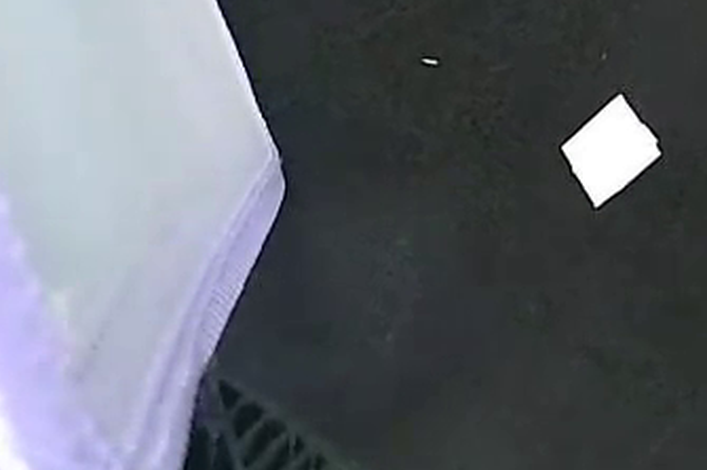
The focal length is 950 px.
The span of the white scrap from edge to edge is 2.5 centimeters.
